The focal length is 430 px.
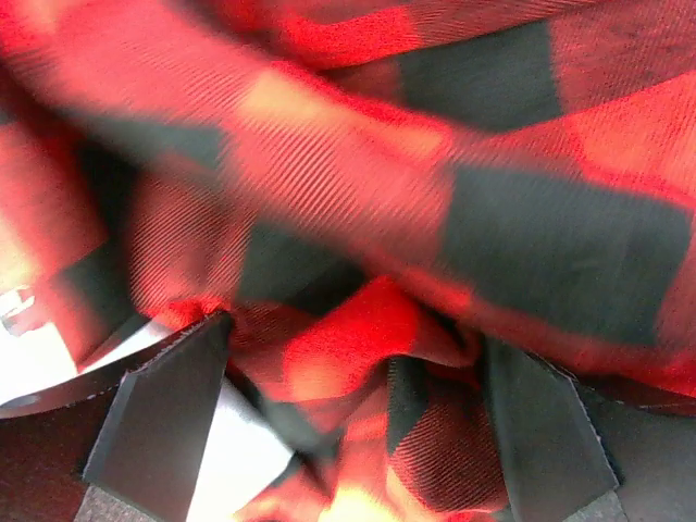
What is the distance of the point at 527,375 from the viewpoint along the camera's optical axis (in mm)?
101

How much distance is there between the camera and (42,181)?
0.11 meters

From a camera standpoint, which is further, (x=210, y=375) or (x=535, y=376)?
(x=210, y=375)

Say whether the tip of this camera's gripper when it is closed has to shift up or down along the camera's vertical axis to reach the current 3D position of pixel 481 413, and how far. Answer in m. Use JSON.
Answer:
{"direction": "down", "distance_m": 0.025}

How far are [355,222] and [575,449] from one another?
2.45 inches

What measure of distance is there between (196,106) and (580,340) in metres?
0.10

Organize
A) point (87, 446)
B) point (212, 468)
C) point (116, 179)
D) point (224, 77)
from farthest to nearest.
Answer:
1. point (212, 468)
2. point (116, 179)
3. point (224, 77)
4. point (87, 446)

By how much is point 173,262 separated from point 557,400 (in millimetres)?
104

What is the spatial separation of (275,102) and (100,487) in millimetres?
83

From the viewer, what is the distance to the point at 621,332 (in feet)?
0.29

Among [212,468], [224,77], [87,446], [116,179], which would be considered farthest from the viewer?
[212,468]

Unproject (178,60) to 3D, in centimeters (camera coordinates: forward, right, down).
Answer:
(9.5, -3.9, -4.6)

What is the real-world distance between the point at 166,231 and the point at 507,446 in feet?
0.37

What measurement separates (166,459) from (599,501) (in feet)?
0.30

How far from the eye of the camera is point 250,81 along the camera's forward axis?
94mm

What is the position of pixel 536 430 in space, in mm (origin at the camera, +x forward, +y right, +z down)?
(96, 42, 37)

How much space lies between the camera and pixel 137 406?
0.09 meters

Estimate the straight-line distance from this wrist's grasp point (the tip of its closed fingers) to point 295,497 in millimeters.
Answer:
65

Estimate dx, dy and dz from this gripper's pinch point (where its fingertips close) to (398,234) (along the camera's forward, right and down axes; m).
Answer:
(-0.056, 0.012, -0.026)

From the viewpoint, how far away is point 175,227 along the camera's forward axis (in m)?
0.12

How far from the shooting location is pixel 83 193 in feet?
0.39

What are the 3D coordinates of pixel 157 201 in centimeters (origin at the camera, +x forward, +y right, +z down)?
(12.1, -5.6, -1.8)

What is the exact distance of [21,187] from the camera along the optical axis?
0.348 ft

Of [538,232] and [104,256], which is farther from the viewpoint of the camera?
[104,256]

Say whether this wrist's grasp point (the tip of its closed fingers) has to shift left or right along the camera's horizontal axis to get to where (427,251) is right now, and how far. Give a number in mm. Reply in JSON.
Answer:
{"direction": "right", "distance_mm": 18}

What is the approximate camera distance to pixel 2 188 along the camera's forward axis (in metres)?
0.10

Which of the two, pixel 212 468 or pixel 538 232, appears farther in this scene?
pixel 212 468
